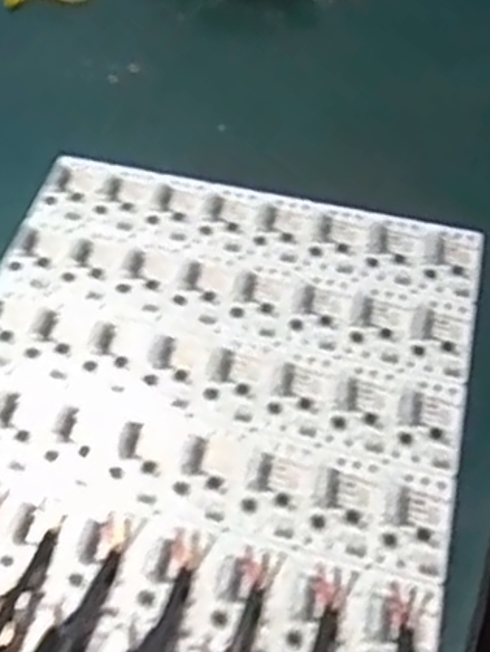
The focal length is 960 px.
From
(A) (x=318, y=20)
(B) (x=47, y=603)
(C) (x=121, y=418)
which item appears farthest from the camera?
(A) (x=318, y=20)

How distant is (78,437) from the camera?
1.243 feet

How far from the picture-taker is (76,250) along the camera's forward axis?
0.429 meters

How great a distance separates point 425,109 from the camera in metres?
0.490

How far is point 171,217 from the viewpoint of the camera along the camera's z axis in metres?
0.438

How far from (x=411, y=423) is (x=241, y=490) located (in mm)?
70

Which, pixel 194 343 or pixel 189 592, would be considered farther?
pixel 194 343

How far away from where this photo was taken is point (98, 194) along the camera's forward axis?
1.461 feet

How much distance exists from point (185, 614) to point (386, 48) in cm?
30.7

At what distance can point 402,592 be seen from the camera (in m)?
0.346

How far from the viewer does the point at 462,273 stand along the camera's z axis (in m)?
0.418

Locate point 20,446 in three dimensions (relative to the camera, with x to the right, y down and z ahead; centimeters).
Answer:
(-8.5, 4.4, 37.7)

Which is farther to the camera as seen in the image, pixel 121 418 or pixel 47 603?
pixel 121 418

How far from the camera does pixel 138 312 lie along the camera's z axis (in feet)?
1.346

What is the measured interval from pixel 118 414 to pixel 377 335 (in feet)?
0.360

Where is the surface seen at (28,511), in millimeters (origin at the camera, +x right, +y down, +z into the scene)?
(-78, 65, 364)

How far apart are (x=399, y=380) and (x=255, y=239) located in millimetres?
92

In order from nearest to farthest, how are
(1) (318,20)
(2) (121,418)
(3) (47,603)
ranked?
(3) (47,603) < (2) (121,418) < (1) (318,20)

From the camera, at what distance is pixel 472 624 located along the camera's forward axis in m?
0.346

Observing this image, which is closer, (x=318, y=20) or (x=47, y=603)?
(x=47, y=603)

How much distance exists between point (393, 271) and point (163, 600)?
16.5cm

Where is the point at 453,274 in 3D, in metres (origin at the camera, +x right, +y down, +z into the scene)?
(0.090, -0.023, 0.418)
